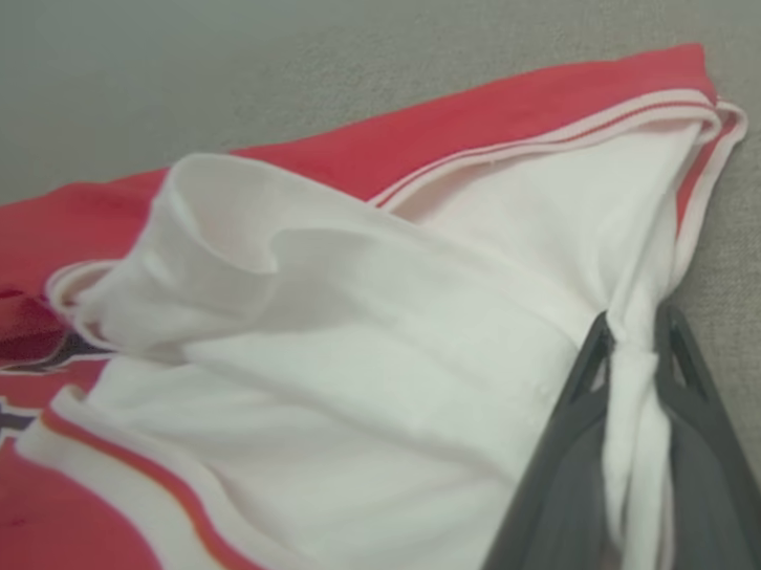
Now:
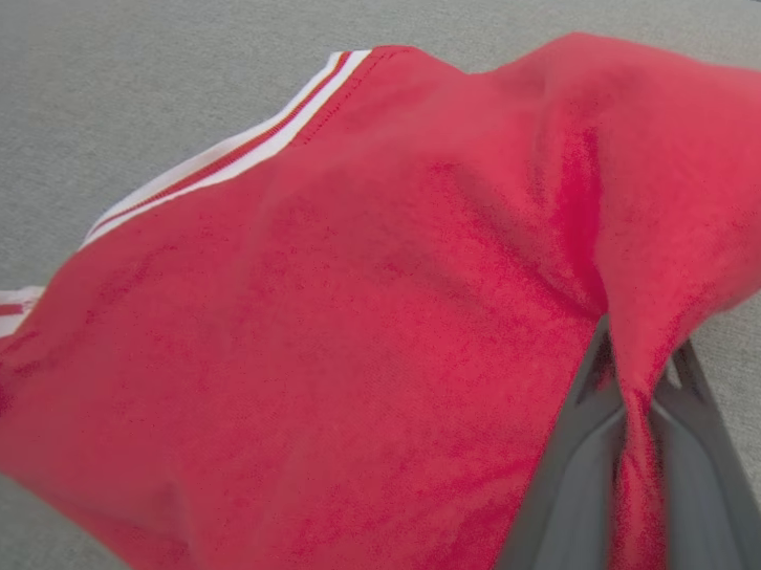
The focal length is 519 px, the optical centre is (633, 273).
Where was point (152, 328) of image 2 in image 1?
out of view
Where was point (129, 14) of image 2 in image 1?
out of view
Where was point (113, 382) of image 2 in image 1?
out of view
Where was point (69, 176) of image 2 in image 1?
out of view
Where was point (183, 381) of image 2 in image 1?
out of view
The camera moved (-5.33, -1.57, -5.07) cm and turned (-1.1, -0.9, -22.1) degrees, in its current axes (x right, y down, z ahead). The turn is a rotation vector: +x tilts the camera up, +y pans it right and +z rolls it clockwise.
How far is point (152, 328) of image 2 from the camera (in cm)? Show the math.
In image 1: out of view, so can't triangulate
Depth by eye ≈ 14.4 cm
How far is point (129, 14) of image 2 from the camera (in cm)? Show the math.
In image 1: out of view, so can't triangulate
Depth by eye ≈ 29.5 cm
